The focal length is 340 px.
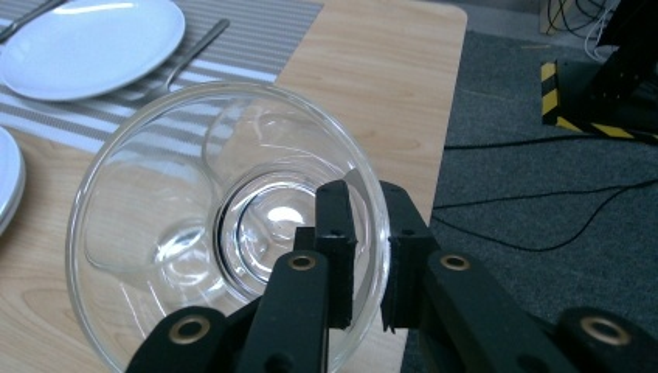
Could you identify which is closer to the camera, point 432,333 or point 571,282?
point 432,333

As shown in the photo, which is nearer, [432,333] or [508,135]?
[432,333]

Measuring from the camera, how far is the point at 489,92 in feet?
3.904

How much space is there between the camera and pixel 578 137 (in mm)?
1070

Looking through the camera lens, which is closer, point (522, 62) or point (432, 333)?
point (432, 333)

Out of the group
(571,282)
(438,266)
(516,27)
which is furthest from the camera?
(516,27)

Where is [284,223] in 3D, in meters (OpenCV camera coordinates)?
(-0.020, 0.017, 0.156)

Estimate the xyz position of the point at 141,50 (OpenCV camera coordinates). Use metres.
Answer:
(-0.217, -0.158, 0.390)

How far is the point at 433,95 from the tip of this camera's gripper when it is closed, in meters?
0.265

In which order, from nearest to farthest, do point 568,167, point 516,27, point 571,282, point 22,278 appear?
point 22,278, point 571,282, point 568,167, point 516,27

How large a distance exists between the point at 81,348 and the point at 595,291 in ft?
3.384

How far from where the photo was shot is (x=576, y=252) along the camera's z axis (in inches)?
34.44

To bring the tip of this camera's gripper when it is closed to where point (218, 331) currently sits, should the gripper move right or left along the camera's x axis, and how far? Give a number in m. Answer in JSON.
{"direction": "left", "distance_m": 0.027}

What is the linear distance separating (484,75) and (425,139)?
1.115m

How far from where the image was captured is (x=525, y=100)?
1.164 m

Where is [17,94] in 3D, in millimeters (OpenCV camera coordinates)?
(-335, -100, 362)

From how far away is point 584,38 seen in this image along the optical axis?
132.8 centimetres

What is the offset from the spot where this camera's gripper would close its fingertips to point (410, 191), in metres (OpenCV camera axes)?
(0.059, -0.002, 0.166)

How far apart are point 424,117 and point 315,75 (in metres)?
0.124

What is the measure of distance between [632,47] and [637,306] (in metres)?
0.726

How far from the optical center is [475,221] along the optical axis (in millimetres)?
937

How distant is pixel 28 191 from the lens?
29.2cm

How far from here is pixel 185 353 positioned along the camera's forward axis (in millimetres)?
52

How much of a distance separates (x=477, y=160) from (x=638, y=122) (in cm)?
53.6

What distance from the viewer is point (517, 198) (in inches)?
37.94

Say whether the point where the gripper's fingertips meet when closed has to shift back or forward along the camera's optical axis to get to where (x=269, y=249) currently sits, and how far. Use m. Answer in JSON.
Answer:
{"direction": "forward", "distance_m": 0.042}

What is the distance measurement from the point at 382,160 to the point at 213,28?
0.926ft
